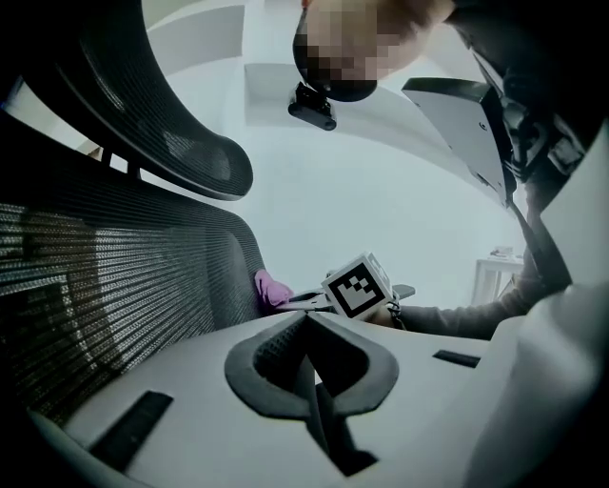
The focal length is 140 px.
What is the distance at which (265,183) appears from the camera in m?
0.426

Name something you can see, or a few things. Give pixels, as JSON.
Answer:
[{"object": "white table", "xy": [500, 272]}, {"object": "cloth", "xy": [272, 289]}, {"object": "mesh", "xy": [114, 277]}]

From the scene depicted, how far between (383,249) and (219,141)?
1.864 ft

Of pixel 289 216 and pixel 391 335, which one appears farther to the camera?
pixel 289 216

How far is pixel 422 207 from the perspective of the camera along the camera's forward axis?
0.528 m

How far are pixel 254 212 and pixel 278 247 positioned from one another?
0.131 m

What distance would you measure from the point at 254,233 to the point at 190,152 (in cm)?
31.9

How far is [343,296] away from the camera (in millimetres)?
163

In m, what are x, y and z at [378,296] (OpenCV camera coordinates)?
(0.089, 0.064, 0.151)

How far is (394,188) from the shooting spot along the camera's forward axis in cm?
49.9

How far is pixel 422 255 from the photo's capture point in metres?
0.534

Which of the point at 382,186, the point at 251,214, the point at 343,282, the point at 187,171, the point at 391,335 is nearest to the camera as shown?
the point at 391,335

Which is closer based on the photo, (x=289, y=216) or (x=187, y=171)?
(x=187, y=171)

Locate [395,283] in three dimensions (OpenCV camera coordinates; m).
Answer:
(0.379, 0.168, 0.511)

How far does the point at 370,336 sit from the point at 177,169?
0.617ft

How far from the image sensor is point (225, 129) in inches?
9.98

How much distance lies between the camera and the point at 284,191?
1.430 feet

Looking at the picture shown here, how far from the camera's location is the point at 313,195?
1.477ft
